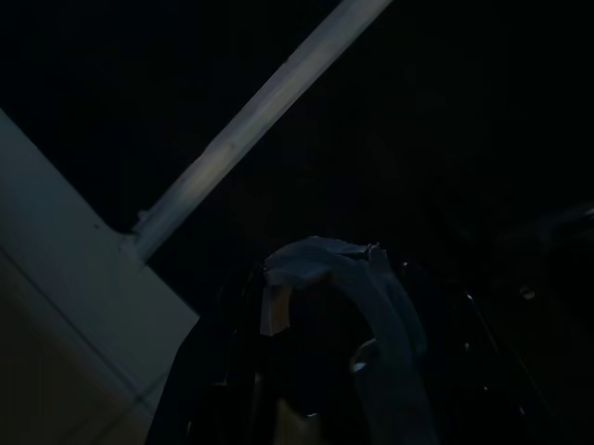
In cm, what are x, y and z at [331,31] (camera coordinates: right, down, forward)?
(5.6, -34.2, 67.3)

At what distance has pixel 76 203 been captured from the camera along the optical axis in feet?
2.423

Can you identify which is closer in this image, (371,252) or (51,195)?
(371,252)

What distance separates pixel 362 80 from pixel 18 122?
0.669m

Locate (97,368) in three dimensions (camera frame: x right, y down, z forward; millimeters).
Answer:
(-410, 297, 755)

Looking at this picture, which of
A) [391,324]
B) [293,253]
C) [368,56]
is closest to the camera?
[391,324]

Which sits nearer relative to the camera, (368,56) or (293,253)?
(293,253)

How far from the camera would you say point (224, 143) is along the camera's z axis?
76.0cm

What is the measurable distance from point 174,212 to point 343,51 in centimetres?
44.3

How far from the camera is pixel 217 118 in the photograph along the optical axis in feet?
2.432

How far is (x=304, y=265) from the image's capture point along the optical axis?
10.2cm

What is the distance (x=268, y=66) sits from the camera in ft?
2.326

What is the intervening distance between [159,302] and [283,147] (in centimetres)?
39.6

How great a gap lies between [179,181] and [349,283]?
71.6cm

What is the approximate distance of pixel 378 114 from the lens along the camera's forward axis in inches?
26.47

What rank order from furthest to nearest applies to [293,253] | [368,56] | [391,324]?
[368,56] > [293,253] > [391,324]

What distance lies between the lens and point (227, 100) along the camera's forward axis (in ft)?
2.417

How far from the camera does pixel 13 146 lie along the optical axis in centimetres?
72.9

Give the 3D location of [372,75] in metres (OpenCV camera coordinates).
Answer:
(0.128, -0.262, 0.670)

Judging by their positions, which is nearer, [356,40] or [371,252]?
[371,252]

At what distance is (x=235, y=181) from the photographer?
75.5 centimetres

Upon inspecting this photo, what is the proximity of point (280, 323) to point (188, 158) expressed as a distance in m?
0.691

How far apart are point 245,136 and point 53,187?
39.1cm
